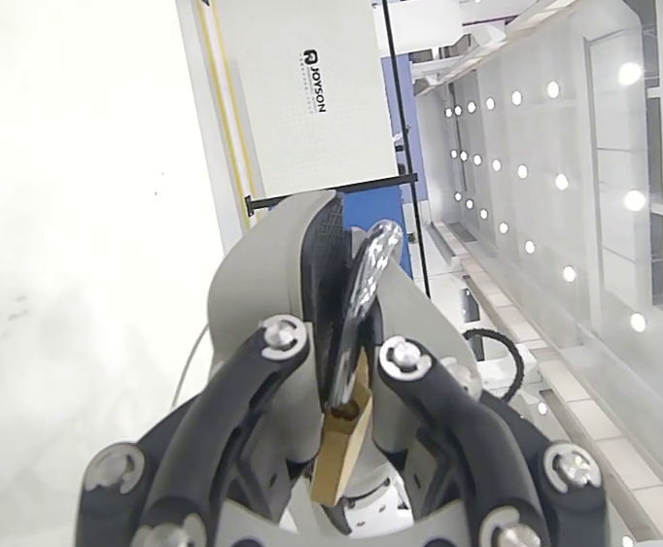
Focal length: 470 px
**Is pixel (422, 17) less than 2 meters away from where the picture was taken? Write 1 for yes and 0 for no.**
0

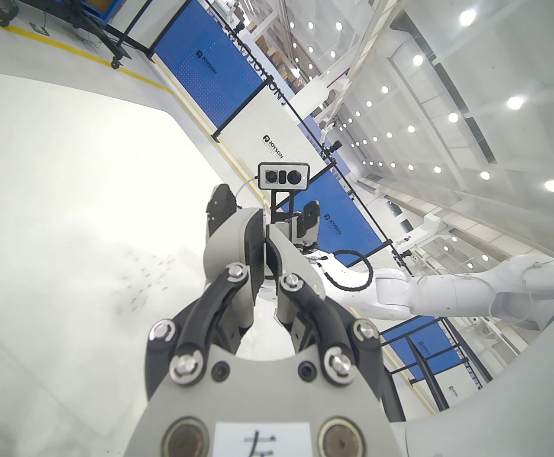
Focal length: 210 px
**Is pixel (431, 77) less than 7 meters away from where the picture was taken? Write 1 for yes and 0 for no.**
1

